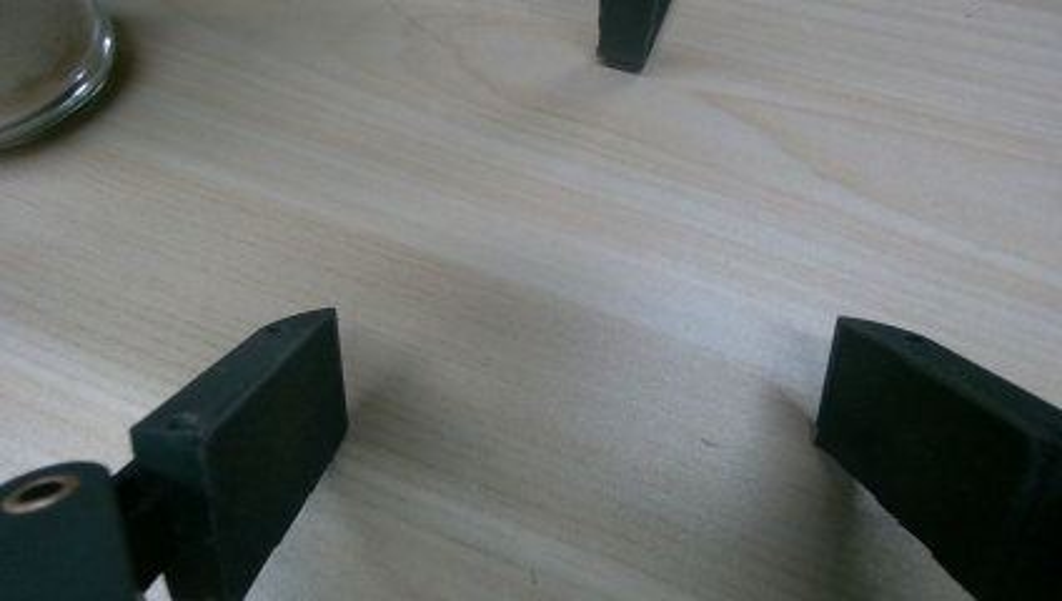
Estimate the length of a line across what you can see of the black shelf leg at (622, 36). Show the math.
Physical span ≈ 1.9 cm
Endpoints: (599, 36), (657, 36)
Span in the image = 657 - 599 = 58 px
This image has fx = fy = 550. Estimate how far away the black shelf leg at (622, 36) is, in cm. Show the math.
Distance from the camera = focal length * physical span / span in the image = 550 * 1.9 / 58 = 18.0 cm
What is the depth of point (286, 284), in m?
0.145
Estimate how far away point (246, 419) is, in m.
0.068
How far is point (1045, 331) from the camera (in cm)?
13.8
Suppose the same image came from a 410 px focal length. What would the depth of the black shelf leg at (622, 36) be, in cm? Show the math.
Distance from the camera = focal length * physical span / span in the image = 410 * 1.9 / 58 = 13.4 cm
